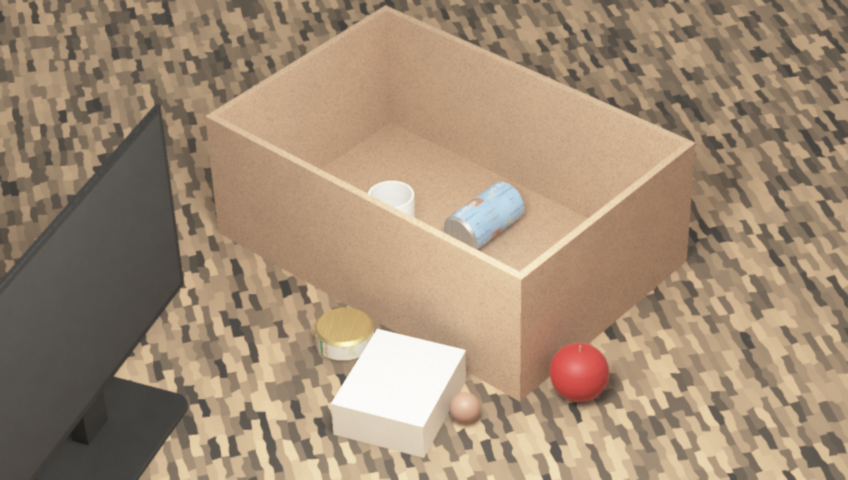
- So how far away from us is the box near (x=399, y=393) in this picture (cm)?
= 264
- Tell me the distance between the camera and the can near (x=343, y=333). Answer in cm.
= 278
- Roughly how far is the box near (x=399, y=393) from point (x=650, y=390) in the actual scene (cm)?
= 36
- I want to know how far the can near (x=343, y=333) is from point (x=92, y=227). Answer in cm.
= 44
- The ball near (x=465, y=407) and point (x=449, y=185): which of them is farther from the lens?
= point (x=449, y=185)
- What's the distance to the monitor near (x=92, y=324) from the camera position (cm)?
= 256
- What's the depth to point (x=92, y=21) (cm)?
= 352
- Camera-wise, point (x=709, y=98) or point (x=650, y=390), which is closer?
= point (x=650, y=390)
